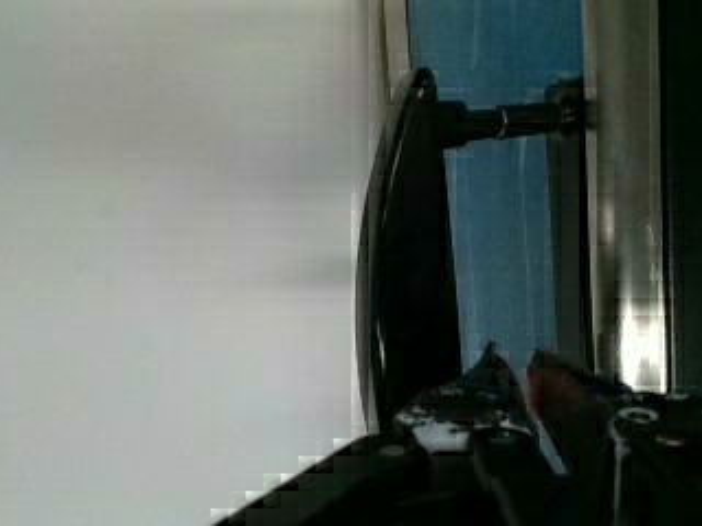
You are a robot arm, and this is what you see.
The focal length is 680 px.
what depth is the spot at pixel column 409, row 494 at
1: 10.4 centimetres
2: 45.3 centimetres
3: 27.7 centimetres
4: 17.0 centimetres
1

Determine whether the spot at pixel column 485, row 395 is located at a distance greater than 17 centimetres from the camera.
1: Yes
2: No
2

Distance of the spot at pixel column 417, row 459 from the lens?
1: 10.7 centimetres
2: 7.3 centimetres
1

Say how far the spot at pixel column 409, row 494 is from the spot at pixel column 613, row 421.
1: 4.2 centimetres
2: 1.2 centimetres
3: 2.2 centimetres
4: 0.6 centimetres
1

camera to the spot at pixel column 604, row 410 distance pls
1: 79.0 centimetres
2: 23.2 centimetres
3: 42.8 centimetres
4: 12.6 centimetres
4

